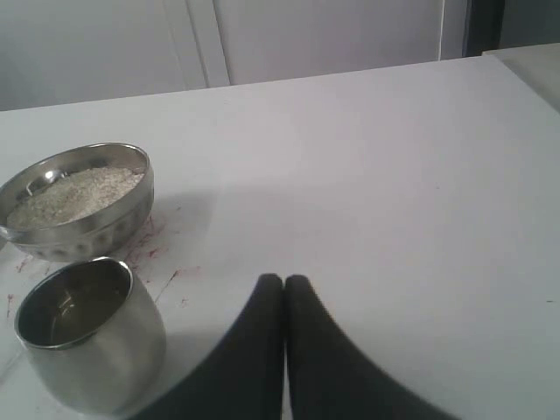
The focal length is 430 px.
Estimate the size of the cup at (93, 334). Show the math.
Physical span ≈ 8.9 cm
Edge pixels: (53, 274), (135, 396)
Span in the image = √((135 - 53)² + (396 - 274)²) = 147 px
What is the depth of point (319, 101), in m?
0.629
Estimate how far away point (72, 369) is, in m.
0.233
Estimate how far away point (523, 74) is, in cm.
64.2
